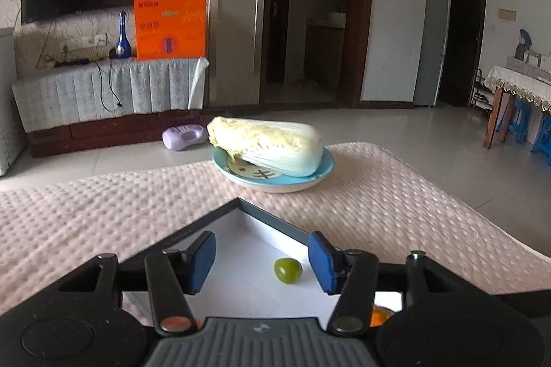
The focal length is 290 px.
gripper aperture needed for the green fruit at 287,269? No need to be exact. Don't use digits.

three centimetres

